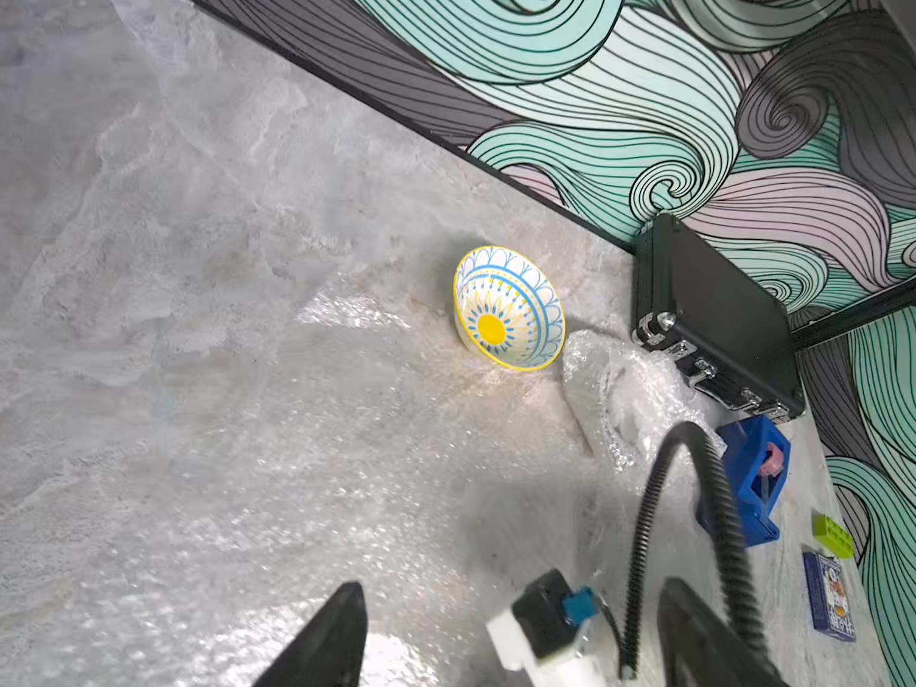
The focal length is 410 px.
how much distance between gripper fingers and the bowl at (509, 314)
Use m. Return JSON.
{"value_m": 0.355}
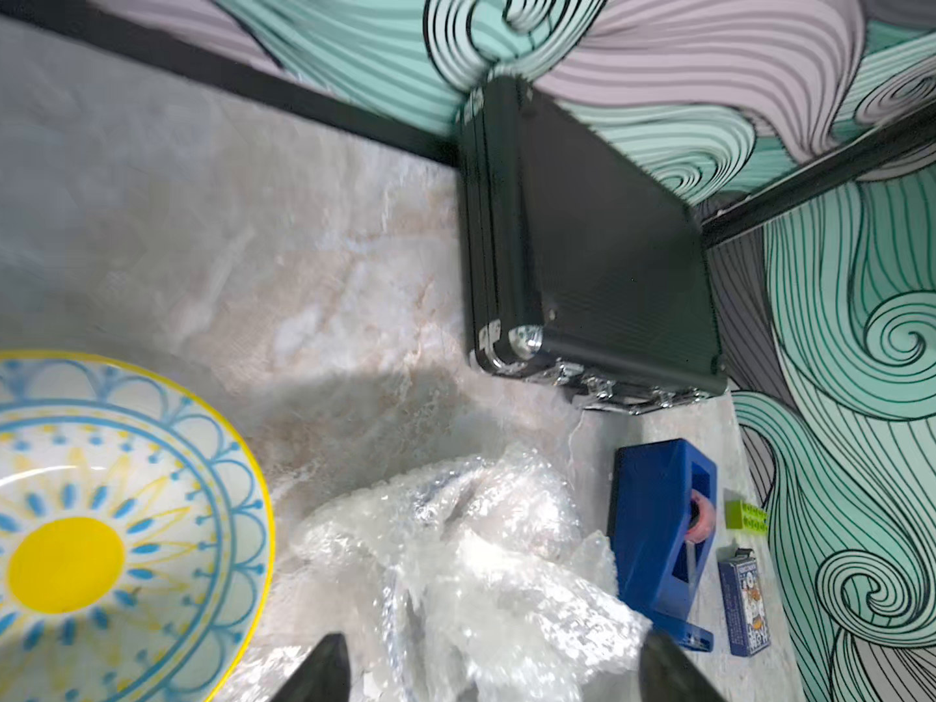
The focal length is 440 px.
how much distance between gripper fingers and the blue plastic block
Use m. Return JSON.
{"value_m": 0.300}
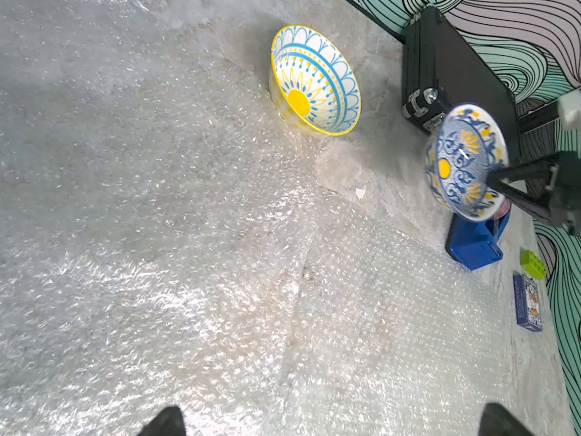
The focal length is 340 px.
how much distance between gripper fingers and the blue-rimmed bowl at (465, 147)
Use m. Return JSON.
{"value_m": 0.374}
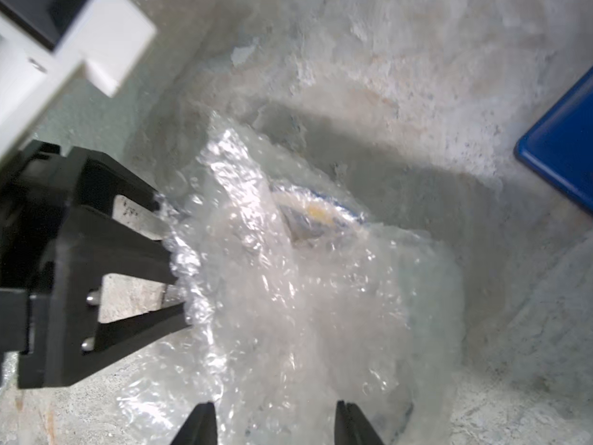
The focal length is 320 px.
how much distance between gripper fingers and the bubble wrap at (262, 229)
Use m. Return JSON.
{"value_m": 0.066}
